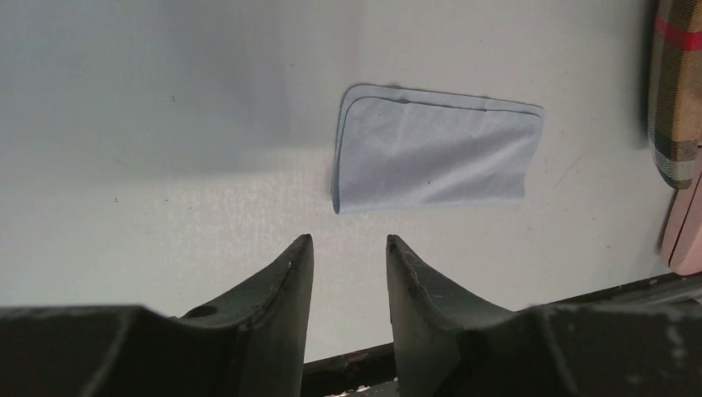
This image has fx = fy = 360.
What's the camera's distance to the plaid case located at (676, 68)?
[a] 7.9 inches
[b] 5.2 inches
a
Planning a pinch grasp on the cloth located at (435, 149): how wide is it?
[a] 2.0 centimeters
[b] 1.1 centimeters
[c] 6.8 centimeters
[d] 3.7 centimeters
c
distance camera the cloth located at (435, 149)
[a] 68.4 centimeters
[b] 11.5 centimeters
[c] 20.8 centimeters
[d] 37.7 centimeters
c
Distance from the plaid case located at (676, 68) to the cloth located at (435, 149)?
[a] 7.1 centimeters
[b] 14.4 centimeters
b
